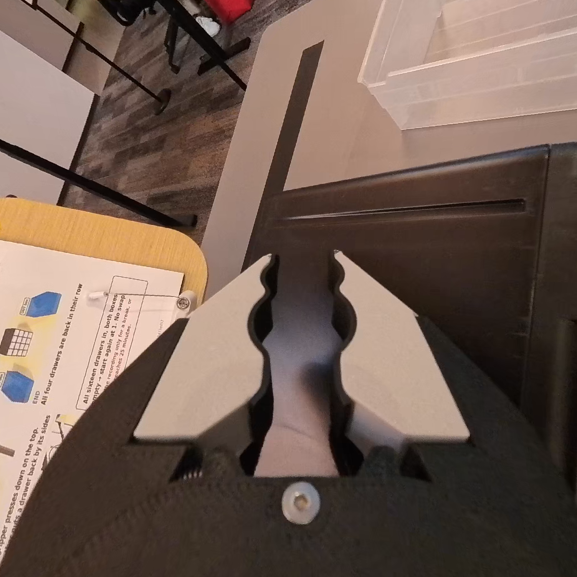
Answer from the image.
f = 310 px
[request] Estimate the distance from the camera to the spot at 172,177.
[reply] That's 230.4 cm.
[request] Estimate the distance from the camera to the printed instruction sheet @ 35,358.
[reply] That's 29.3 cm.
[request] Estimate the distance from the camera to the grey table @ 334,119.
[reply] That's 48.4 cm.
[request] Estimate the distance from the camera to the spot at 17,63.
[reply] That's 342.8 cm.
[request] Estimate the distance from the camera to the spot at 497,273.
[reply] That's 10.8 cm.
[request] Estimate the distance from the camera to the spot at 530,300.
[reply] That's 10.0 cm.
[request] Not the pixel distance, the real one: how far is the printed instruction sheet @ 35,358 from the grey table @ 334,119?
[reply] Best guess: 48.7 cm.
